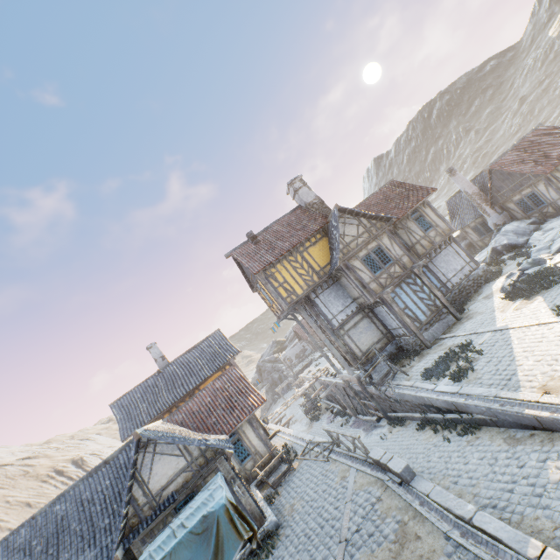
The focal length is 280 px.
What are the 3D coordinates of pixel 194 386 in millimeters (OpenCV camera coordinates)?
(-6551, 8163, 21500)

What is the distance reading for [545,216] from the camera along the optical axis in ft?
70.5

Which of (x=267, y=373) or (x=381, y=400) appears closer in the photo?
(x=381, y=400)

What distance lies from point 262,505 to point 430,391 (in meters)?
9.08

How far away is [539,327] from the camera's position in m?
10.6

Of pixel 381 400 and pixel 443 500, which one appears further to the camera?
pixel 381 400

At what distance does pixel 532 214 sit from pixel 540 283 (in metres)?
13.2

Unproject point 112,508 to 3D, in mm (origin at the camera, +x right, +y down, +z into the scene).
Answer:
(-6723, 9181, 11234)

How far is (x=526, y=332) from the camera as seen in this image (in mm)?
10906

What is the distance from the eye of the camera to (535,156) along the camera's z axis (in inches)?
844

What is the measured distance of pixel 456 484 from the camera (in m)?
8.38

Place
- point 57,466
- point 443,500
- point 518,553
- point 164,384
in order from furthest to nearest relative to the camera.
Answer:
point 57,466 > point 164,384 > point 443,500 > point 518,553

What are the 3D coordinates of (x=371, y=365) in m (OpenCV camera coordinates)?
(5.54, 5.17, 16.95)

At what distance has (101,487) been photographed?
11.9m

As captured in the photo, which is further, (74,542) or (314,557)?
(74,542)

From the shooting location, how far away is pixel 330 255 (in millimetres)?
19156

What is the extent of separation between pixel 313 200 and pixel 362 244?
20.7 ft

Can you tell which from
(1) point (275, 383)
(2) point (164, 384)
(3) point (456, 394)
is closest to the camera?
(3) point (456, 394)

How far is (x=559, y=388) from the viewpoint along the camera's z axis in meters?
7.59

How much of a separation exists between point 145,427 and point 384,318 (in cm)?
1477

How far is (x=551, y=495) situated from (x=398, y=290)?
1215 cm

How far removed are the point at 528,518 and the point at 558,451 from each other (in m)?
1.81

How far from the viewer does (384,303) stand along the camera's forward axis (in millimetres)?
17016
